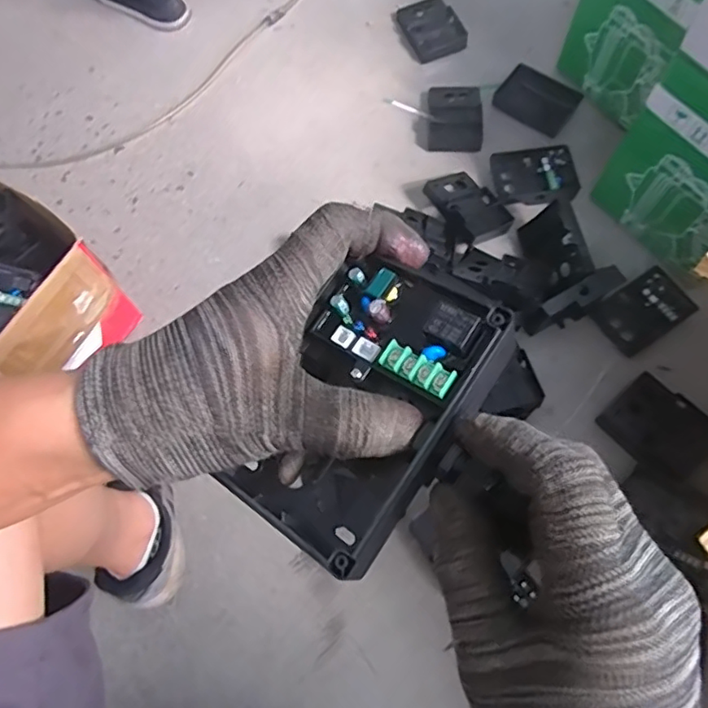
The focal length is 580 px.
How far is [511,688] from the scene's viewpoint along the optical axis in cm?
18.7

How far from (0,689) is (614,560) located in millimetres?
362

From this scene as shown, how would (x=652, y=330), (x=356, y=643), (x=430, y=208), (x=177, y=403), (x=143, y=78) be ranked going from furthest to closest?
(x=143, y=78), (x=430, y=208), (x=652, y=330), (x=356, y=643), (x=177, y=403)

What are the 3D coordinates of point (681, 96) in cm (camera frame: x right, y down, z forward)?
(38.0, -29.9, 67.0)

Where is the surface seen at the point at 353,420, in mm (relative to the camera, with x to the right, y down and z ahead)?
(0, 25, 219)

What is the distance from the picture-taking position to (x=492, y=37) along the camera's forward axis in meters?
0.996

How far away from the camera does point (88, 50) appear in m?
1.017

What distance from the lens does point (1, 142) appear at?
3.229 feet

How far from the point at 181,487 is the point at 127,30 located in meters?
0.817

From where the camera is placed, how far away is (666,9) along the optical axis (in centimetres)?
75.7

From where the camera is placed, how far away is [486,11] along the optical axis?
39.97 inches

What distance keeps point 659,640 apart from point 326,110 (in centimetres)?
95.6

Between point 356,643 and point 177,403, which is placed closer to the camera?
point 177,403

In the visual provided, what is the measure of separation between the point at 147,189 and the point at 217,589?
2.044ft

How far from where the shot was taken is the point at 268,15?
1028mm

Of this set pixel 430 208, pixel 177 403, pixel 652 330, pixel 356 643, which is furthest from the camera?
pixel 430 208

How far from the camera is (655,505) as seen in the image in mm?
724

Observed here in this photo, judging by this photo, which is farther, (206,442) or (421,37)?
(421,37)

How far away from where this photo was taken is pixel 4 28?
106.1 cm

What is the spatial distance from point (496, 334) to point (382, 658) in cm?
60.1

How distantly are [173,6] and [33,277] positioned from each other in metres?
0.601

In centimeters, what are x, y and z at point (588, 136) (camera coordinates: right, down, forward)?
(38.2, -35.4, 94.0)

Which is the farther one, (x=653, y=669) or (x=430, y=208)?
(x=430, y=208)
